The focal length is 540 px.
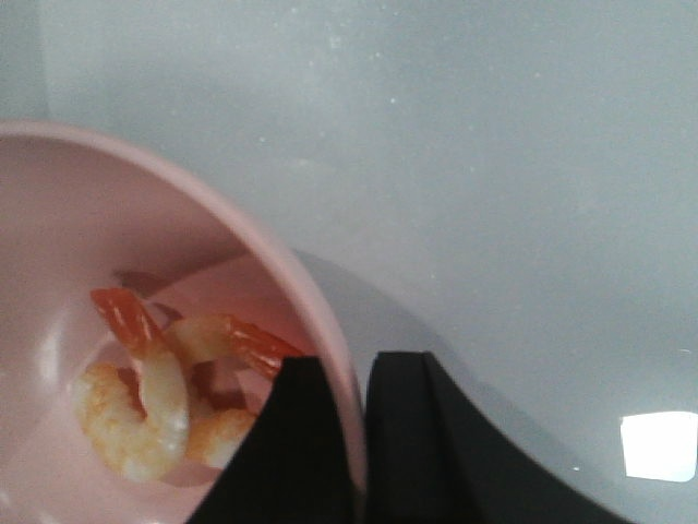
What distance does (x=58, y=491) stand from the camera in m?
0.156

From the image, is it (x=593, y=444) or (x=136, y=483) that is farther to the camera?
(x=136, y=483)

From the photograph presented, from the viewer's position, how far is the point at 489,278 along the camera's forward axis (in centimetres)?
14.1

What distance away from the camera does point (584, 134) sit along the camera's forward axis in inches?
5.17

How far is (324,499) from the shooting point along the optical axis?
70 millimetres

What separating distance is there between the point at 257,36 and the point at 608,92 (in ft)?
0.305

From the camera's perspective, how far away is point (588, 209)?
0.435 ft

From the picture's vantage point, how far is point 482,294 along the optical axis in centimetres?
14.2

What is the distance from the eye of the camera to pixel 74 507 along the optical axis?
0.156m

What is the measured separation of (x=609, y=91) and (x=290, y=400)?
0.103m

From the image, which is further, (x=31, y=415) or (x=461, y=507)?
(x=31, y=415)

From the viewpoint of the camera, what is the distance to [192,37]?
158 mm

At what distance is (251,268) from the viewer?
0.144m

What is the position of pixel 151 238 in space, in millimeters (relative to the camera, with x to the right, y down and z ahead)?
(-51, -3, 140)

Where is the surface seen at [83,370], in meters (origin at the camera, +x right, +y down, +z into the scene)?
(-0.077, 0.036, 0.159)

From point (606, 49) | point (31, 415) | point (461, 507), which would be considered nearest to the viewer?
point (461, 507)

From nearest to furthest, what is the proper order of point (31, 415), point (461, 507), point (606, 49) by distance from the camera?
point (461, 507), point (606, 49), point (31, 415)

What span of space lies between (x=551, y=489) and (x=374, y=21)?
11.9cm

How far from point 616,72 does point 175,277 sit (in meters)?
0.123

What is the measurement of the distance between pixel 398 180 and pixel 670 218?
0.215ft

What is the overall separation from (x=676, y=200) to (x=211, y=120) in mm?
124

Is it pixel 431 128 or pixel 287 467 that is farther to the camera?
pixel 431 128

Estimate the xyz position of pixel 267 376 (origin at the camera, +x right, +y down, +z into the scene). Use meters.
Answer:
(-0.021, 0.034, 0.143)
